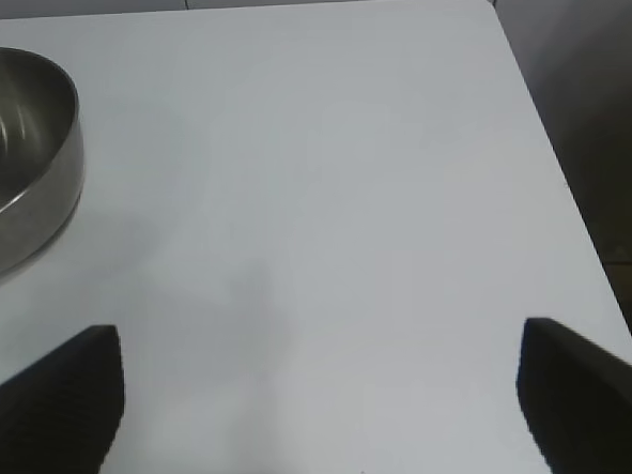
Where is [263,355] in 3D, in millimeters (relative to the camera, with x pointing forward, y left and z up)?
(337, 32, -72)

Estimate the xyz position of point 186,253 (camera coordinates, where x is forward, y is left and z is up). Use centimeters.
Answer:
(38.4, 9.1, -1.1)

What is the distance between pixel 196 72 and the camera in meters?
0.508

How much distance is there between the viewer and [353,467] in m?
0.300

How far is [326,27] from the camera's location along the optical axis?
55.2cm

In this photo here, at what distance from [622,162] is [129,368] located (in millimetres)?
709

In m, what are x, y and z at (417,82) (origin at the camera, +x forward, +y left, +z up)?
(0.495, -0.092, 0.140)

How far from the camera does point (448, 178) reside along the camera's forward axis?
42.2cm

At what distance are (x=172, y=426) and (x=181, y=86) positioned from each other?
1.010 feet

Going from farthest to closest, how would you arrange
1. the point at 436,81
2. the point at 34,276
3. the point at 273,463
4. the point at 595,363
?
the point at 436,81 → the point at 34,276 → the point at 273,463 → the point at 595,363

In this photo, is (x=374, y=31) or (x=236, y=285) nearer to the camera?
(x=236, y=285)

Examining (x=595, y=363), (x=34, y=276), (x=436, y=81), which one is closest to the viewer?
(x=595, y=363)

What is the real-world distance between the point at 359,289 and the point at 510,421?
0.383 ft

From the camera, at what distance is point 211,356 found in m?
0.338

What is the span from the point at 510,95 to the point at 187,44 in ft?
1.011

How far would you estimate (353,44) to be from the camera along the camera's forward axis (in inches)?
20.98

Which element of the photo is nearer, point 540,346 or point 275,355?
point 540,346

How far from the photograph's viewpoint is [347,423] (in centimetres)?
31.2

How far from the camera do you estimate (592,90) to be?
0.692 meters

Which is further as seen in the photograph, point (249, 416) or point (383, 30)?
point (383, 30)

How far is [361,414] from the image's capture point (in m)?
0.315

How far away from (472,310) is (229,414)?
0.162 meters

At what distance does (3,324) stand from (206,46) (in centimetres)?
31.6
